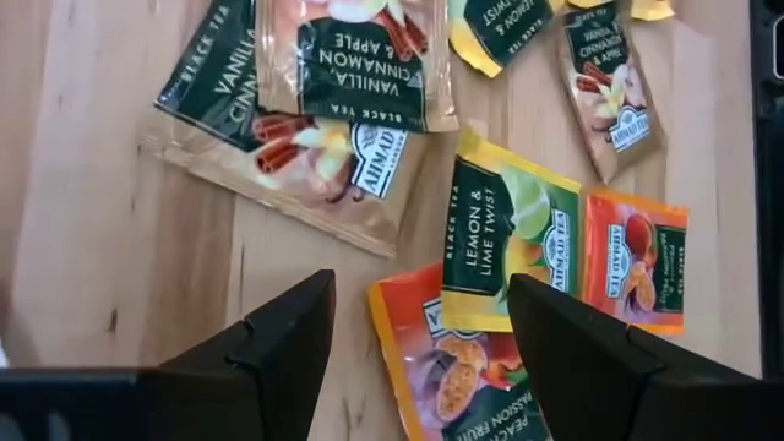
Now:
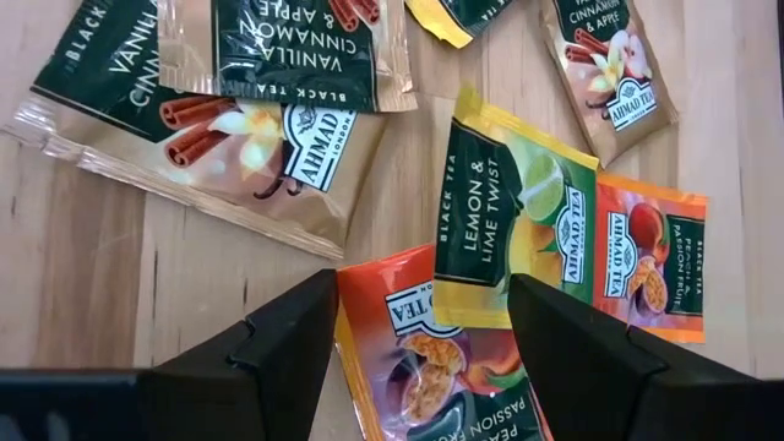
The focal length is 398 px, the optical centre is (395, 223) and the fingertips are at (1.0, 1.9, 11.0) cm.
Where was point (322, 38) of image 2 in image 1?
[384, 67]
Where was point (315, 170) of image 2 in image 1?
[375, 180]
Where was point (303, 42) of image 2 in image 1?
[369, 70]
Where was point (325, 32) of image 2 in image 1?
[386, 62]
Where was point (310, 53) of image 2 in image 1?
[374, 79]
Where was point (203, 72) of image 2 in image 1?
[290, 94]
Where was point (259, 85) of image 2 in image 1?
[333, 106]
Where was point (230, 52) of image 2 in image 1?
[312, 77]
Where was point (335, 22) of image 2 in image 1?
[394, 53]
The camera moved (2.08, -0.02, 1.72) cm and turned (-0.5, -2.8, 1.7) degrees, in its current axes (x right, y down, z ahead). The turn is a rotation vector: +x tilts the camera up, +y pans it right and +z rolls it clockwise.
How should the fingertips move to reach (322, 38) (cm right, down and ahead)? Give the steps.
Match in image 1: (384, 67)
Lens distortion: small
Without the rotation = (384, 67) rotated by (0.5, 2.8, -1.7) degrees = (399, 63)
Disparity in x = 399 - 322 = 77 px
Pixels from centre = 399 - 395 = 4 px
Depth = (focal length * move right - pixels from centre * move ahead) / disparity = (398 * 2.08 - 4 * 1.72) / 77 = (827.84 - 6.88) / 77 = 820.96 / 77 = 10.7 cm
Right of the camera = (x - centre x) * depth / focal length = (322 - 395) * 10.7 / 398 = -2.0 cm
Down from the camera = (y - centre y) * depth / focal length = (38 - 223) * 10.7 / 398 = -5.0 cm
Offset = (right, down, depth) - fingertips = (-2.0, -5.0, 10.7) - (1.0, 1.9, 11.0) = (-3.0, -6.9, -0.3) cm
Between the fingers? no
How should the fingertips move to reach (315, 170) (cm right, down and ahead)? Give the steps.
Match in image 1: (375, 180)
Lens distortion: small
Without the rotation = (375, 180) rotated by (0.5, 2.8, -1.7) degrees = (393, 177)
Disparity in x = 393 - 315 = 78 px
Pixels from centre = 393 - 395 = -2 px
Depth = (focal length * move right - pixels from centre * move ahead) / disparity = (398 * 2.08 - (-2) * 1.72) / 78 = (827.84 - (-3.44)) / 78 = 831.28 / 78 = 10.7 cm
Right of the camera = (x - centre x) * depth / focal length = (315 - 395) * 10.7 / 398 = -2.2 cm
Down from the camera = (y - centre y) * depth / focal length = (170 - 223) * 10.7 / 398 = -1.4 cm
Offset = (right, down, depth) - fingertips = (-2.2, -1.4, 10.7) - (1.0, 1.9, 11.0) = (-3.2, -3.3, -0.3) cm
Between the fingers? no
